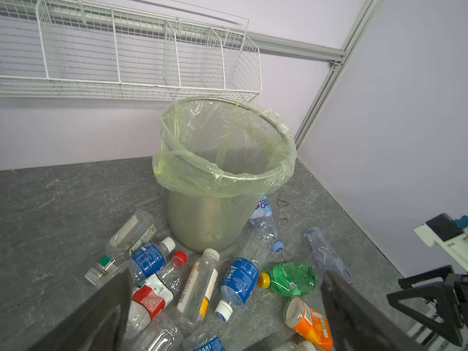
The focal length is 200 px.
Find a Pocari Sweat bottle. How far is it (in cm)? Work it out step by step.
Location: (242, 274)
Edge pixels: (221, 319), (264, 231)
Apparent span = sqrt((264 - 221)^2 + (319 - 231)^2) = 98 px
Actual span ≈ 20.9 cm
Distance from the camera = focal length * actual span / apparent span = 200 * 20.9 / 98 = 42.7 cm
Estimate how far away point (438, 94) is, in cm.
54.7
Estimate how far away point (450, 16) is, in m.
0.51
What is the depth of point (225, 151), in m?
0.56
